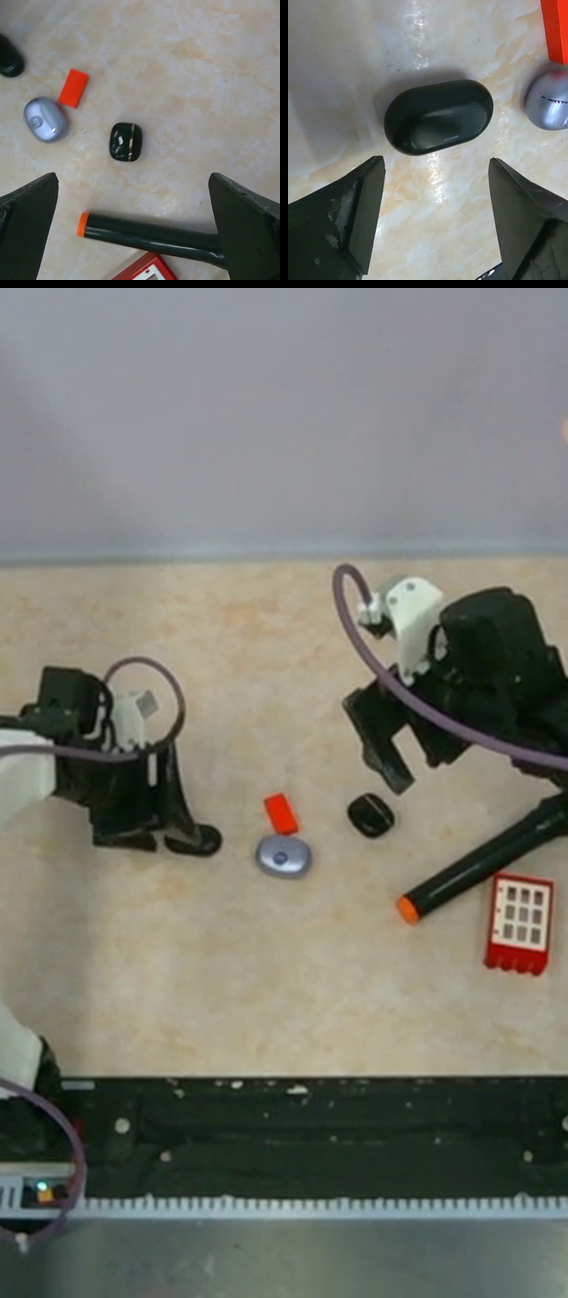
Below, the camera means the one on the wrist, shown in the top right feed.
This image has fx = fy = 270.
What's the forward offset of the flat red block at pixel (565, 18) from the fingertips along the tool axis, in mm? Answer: Approximately 76 millimetres.
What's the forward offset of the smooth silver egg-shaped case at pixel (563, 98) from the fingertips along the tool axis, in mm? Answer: Approximately 53 millimetres.
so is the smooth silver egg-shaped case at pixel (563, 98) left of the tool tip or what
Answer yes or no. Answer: No
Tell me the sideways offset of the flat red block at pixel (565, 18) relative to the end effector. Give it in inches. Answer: I'd say 3.1 inches to the right.
